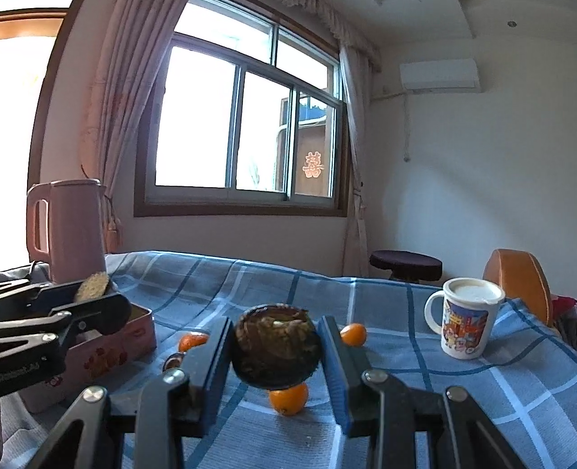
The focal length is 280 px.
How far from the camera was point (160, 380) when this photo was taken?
69mm

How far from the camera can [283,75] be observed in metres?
1.82

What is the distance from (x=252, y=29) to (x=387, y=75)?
1512mm

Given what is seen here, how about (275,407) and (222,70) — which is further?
(222,70)

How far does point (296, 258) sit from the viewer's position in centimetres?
212.4

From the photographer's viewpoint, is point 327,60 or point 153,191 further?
point 327,60

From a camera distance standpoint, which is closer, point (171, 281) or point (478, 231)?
point (171, 281)

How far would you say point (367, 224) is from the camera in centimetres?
274.1

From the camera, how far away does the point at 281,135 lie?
2003mm

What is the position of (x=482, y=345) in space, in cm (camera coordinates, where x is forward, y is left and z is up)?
(29.4, -27.6, -14.8)

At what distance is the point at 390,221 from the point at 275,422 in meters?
2.60

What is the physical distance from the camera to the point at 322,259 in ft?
7.78

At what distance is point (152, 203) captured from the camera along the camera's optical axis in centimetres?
125.9

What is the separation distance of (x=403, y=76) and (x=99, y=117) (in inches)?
99.15

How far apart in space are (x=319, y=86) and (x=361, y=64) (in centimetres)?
51.1

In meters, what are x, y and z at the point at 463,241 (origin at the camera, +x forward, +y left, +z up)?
(2.072, -1.540, -0.031)

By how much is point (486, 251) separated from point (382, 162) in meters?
1.32

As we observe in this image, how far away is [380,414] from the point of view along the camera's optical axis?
59 mm

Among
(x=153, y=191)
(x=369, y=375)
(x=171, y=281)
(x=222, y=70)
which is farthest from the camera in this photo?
(x=222, y=70)

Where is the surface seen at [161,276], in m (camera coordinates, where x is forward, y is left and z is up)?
(0.509, 0.256, -0.082)

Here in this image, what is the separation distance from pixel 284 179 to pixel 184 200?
2.786 feet

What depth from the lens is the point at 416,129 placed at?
7.549 feet

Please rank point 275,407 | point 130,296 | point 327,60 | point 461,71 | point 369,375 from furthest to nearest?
point 327,60 → point 461,71 → point 130,296 → point 275,407 → point 369,375
